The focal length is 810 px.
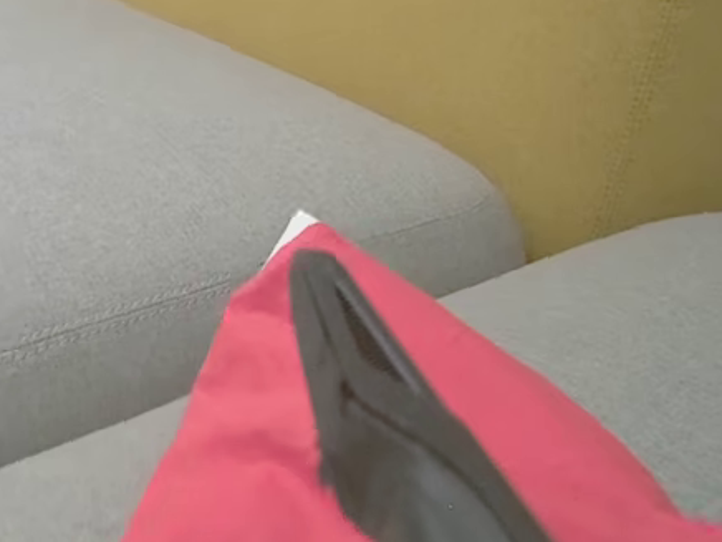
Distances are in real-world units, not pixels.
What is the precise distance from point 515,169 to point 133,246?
370 millimetres

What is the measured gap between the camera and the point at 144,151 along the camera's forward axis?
1.857ft

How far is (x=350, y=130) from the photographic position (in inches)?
26.94

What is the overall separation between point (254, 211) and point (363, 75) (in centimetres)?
32.9

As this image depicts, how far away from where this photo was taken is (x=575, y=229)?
728 mm

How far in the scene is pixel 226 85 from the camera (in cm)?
72.1

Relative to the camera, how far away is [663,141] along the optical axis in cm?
69.5

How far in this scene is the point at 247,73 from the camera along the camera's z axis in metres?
0.787

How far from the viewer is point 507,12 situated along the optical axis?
704 mm

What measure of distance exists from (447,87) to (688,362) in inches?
15.93

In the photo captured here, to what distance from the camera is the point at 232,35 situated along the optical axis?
0.965m

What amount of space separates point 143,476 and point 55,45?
58.7 centimetres

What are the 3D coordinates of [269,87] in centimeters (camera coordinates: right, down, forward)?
(-8.2, -17.1, 75.6)

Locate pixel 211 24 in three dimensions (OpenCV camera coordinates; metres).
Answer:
(-0.180, -0.308, 0.991)

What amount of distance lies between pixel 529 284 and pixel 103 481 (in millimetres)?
284

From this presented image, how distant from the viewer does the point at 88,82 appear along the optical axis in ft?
2.180

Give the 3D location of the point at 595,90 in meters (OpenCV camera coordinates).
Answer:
(0.173, -0.139, 0.681)

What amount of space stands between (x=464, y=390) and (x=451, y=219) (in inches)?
13.91
